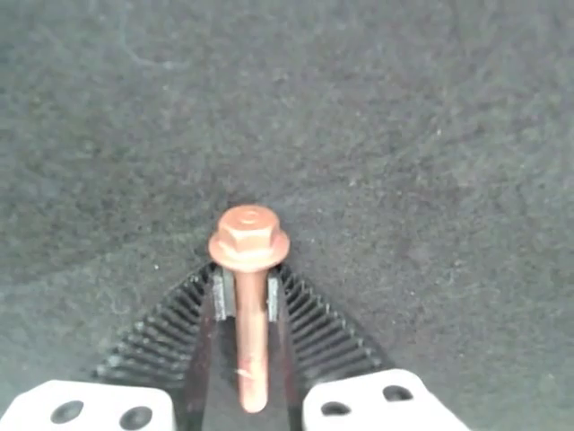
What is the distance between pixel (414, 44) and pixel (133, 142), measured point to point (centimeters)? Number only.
8.9
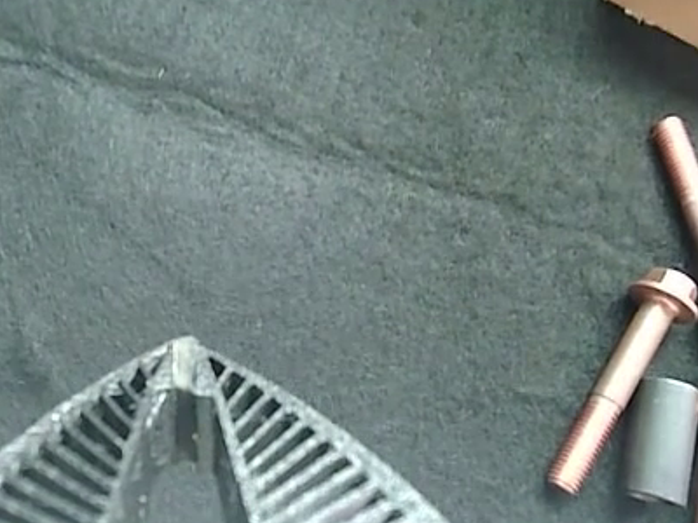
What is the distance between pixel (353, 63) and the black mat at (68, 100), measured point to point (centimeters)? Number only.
8.3
